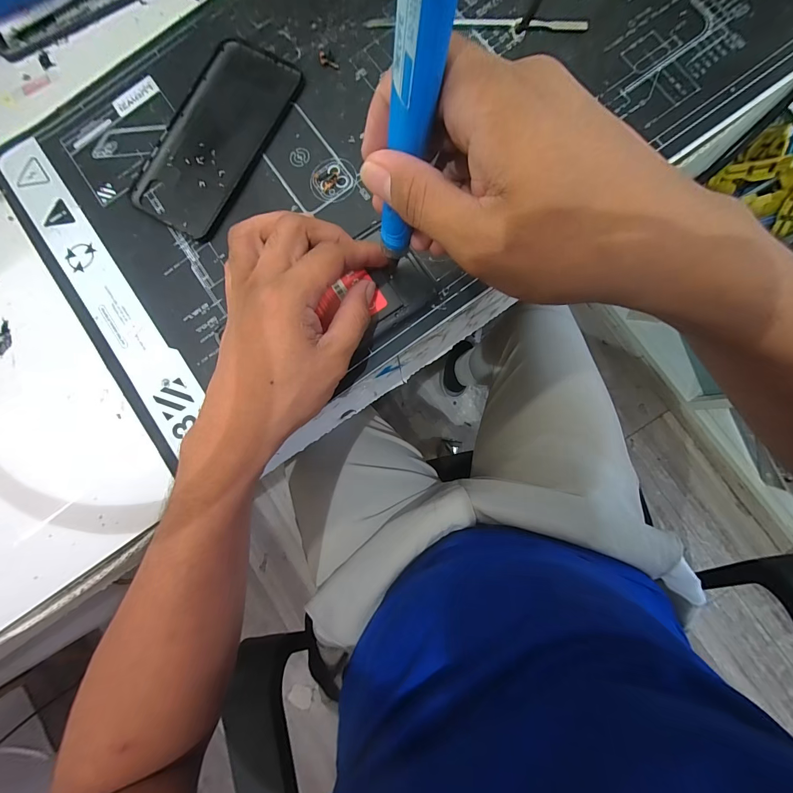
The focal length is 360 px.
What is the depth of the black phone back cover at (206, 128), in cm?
28.9
